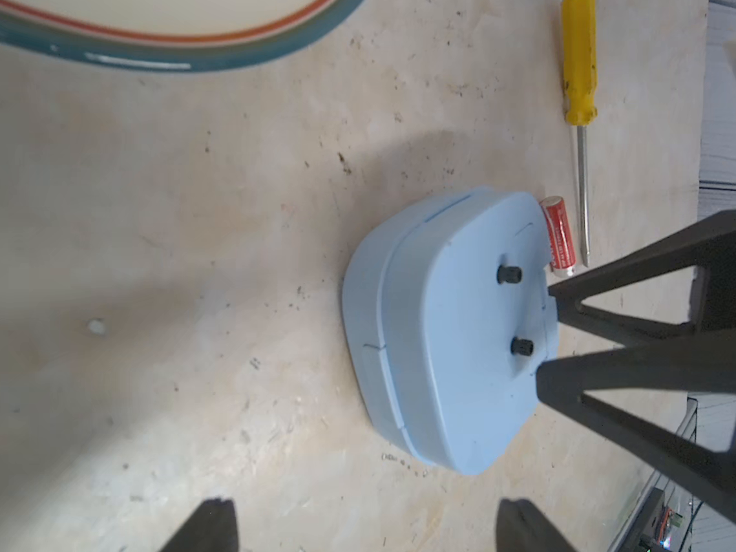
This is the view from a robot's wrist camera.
gripper line to the yellow-handled screwdriver near (578, 55), vertical (wrist cam) (inches) = up: 3
TCP delta to the round plate near (122, 48) (inches) = left: 2; up: 3; forward: 1
left or right from the gripper to the yellow-handled screwdriver near (578, 55) = right
fingertip approach offset of the yellow-handled screwdriver near (578, 55) (inches) = 8
